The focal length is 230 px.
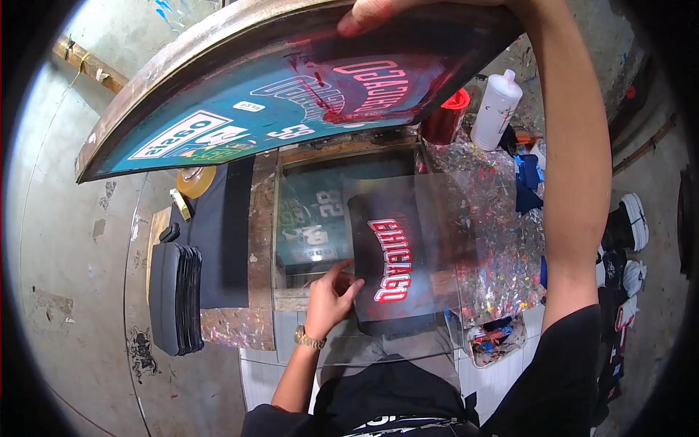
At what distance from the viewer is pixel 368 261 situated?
0.442 m

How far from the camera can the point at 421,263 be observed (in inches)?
17.38

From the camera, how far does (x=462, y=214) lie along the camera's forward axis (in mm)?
462

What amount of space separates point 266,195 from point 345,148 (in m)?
0.247

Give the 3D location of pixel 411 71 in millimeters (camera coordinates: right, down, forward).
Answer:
(59, -152, 184)

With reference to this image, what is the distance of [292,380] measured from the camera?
0.317 m

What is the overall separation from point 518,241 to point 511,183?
0.501 ft

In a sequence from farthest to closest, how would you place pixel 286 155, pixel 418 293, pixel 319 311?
pixel 286 155 → pixel 418 293 → pixel 319 311

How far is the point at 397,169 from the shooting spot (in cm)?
61.9

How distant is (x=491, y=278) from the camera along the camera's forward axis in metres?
0.405

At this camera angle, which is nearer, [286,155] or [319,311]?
[319,311]

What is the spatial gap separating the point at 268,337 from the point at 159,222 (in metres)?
0.603

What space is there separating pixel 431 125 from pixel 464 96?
4.59 inches

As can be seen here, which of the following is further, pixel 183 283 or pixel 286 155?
pixel 286 155

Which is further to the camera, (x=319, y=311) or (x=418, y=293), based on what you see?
(x=418, y=293)

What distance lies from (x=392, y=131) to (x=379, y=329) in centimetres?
48.1

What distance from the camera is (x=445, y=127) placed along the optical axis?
478 mm

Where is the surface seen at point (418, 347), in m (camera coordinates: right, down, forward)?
(0.142, 0.273, 0.421)

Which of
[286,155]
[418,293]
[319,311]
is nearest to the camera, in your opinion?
[319,311]

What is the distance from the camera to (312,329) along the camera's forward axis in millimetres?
352

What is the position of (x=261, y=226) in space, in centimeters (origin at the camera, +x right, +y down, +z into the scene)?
(-22.4, 0.9, 51.8)

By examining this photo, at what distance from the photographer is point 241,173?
585 millimetres

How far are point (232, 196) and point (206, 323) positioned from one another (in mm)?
358
